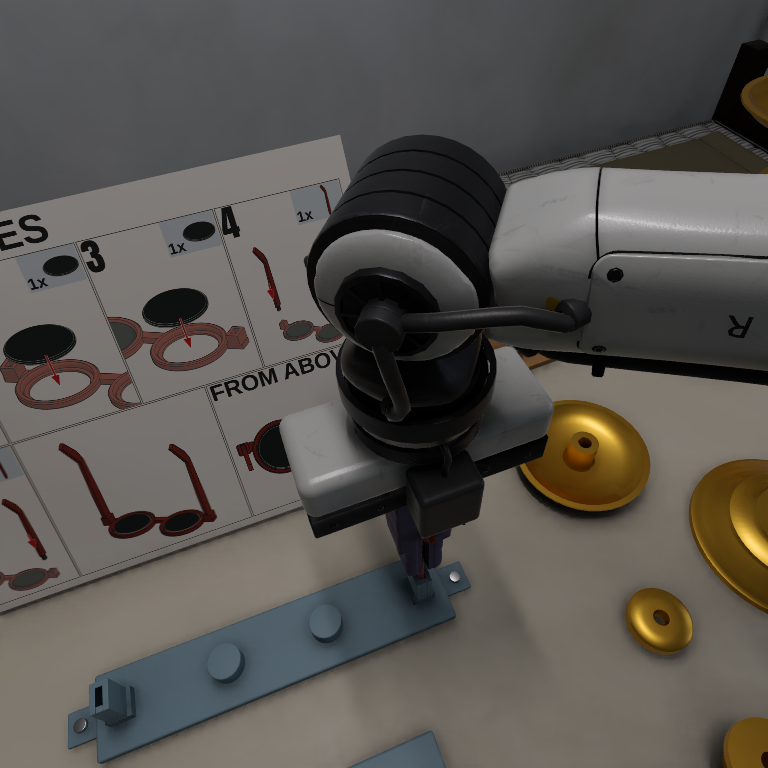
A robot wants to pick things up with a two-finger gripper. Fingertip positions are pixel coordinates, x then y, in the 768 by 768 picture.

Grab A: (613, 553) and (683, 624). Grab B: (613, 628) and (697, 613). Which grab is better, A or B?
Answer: B

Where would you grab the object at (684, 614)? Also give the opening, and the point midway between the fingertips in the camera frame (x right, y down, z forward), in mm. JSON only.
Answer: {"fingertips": [[620, 586], [694, 661]], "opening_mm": 70, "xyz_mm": [214, 188, 434]}

